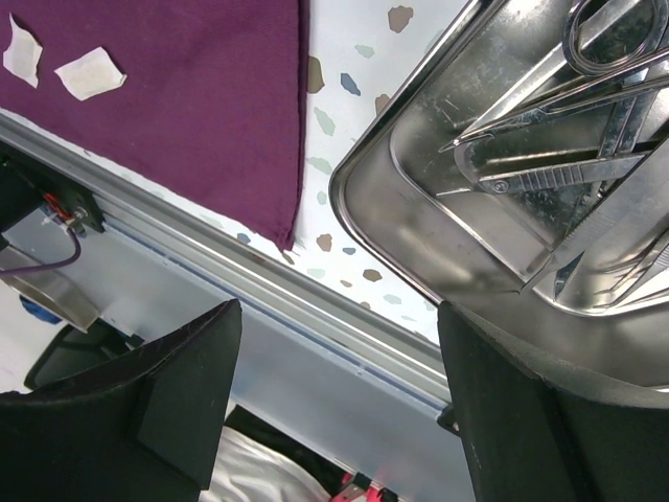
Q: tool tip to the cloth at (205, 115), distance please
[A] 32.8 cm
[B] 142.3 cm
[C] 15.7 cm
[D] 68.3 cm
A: C
